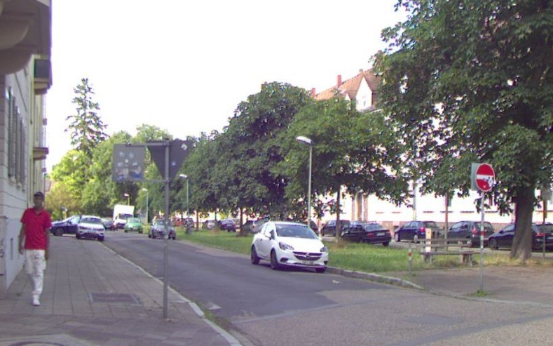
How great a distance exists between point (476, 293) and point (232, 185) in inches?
960

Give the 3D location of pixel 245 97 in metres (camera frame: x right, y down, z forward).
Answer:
(-1.92, -4.32, 41.78)

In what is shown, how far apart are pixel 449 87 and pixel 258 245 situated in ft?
26.5

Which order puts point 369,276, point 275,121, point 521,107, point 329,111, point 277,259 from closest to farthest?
point 369,276
point 277,259
point 521,107
point 329,111
point 275,121

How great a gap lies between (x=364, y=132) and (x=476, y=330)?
69.7 ft

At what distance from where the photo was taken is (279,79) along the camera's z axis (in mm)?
41512

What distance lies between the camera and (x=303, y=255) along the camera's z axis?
2080cm

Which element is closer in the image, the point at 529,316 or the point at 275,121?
the point at 529,316

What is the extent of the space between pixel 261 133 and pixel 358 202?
25.7m

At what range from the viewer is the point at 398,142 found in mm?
32103

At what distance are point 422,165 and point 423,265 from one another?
329 inches

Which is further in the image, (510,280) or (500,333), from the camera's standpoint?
(510,280)

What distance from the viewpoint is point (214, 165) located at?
136 feet

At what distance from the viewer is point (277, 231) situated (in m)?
21.7

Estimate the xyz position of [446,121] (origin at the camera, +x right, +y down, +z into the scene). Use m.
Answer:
(6.34, -1.81, 27.02)

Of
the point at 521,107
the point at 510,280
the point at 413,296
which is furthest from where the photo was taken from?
the point at 521,107

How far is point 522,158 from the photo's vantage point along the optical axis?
20987 mm

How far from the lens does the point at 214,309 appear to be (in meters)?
12.0

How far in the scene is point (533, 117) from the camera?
2292 centimetres

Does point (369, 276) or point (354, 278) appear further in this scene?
point (369, 276)

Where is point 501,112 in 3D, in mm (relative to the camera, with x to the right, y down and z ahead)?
(6931, -1762, 22415)

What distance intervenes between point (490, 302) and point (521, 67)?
10613mm

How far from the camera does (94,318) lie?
9.78 meters
